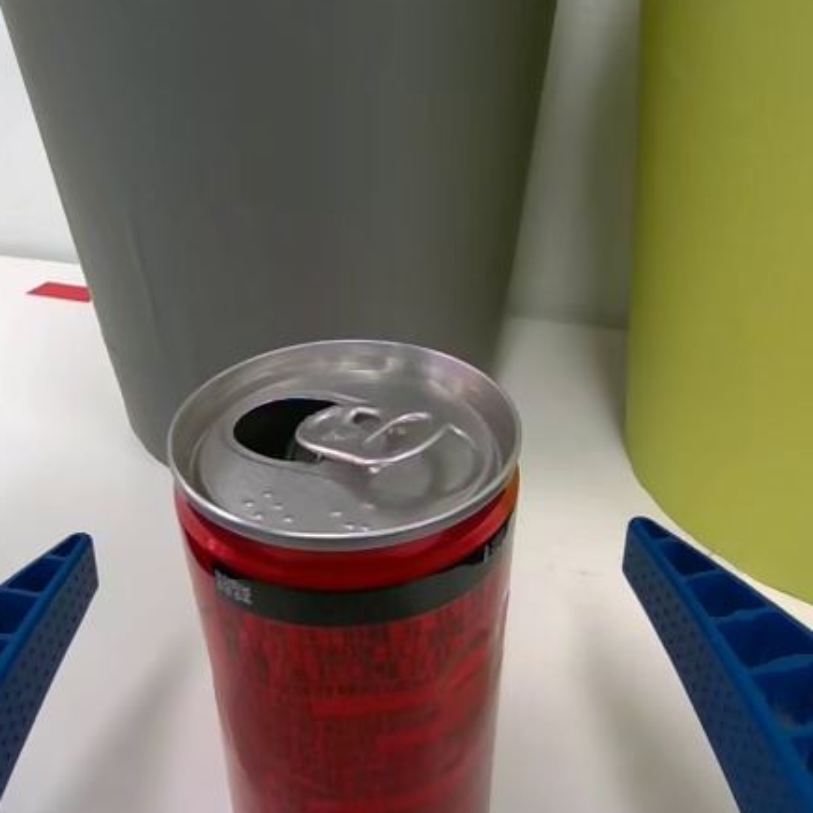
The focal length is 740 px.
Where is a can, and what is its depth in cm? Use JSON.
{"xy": [350, 554], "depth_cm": 9.0}
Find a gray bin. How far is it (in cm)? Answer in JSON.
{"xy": [251, 43], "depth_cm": 17.8}
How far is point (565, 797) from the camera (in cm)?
16.2
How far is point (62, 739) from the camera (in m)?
0.179
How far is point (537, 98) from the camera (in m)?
0.246
